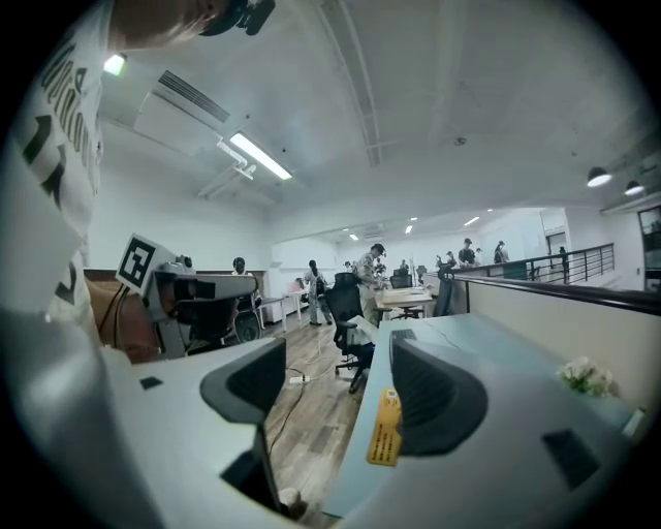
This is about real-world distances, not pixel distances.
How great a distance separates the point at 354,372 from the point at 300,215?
3352mm

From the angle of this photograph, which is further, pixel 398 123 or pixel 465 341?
pixel 398 123

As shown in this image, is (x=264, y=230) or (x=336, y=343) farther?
(x=264, y=230)

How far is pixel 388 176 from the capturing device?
293.7 cm

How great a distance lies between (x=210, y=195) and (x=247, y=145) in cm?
148.6

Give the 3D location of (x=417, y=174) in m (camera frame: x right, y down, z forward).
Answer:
(1.648, -1.791, 2.729)

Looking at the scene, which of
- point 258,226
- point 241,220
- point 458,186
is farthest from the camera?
point 258,226

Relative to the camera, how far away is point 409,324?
1.043m

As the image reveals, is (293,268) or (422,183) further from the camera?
(293,268)

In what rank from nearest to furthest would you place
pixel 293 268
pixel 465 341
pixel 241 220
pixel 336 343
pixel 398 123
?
1. pixel 465 341
2. pixel 336 343
3. pixel 398 123
4. pixel 241 220
5. pixel 293 268

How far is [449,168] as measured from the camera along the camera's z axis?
247.2cm

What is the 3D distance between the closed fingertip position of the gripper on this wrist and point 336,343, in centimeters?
170.3

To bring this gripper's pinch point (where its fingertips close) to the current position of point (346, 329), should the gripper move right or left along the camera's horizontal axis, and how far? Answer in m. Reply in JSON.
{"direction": "right", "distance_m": 0.093}

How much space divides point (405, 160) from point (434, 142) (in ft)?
2.338

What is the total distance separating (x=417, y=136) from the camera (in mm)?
2284

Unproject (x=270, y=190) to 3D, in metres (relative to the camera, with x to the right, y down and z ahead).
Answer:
(-1.638, -1.727, 3.418)

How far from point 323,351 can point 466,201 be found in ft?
12.527

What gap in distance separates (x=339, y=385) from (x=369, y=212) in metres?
2.986

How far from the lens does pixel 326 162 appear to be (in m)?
2.880

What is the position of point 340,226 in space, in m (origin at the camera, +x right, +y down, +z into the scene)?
(0.066, -0.752, 3.317)

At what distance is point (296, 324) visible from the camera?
3511 millimetres

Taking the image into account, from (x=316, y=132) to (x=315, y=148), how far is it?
14.00 inches

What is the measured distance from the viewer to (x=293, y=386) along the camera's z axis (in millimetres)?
1393

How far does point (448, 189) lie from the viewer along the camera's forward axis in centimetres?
255.5

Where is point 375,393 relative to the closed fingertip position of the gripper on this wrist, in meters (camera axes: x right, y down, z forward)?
(0.142, 0.415, 0.338)

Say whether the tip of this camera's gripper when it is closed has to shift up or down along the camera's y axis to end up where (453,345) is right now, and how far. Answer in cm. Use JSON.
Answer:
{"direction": "down", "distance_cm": 38.7}

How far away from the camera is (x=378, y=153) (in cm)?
261.1
